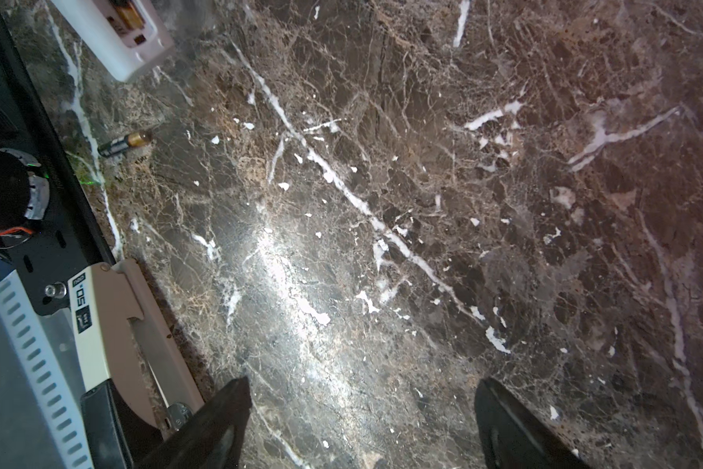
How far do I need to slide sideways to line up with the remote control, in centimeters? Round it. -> Left: 16 centimeters
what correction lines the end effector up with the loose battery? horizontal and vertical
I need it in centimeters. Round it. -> Left: 20 centimeters; up: 6 centimeters
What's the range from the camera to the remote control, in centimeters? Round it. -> 17 centimeters
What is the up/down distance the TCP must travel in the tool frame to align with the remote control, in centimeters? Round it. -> Up: 12 centimeters
